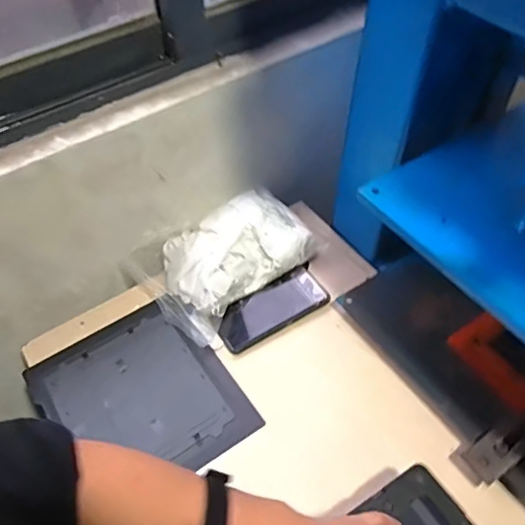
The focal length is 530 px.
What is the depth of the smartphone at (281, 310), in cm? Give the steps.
Opposite edges: (220, 338), (317, 282)
Real span across the view ≈ 15.5 cm
Span in the image = √((317 - 220)² + (338 - 282)²) = 112 px
Distance = focal length · real span / span in the image = 530 · 15.5 / 112 = 73.3 cm
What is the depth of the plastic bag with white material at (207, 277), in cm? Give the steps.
Opposite edges: (162, 311), (285, 204)
Real span across the view ≈ 23.0 cm
Span in the image = √((285 - 162)² + (311 - 204)²) = 163 px
Distance = focal length · real span / span in the image = 530 · 23.0 / 163 = 74.8 cm
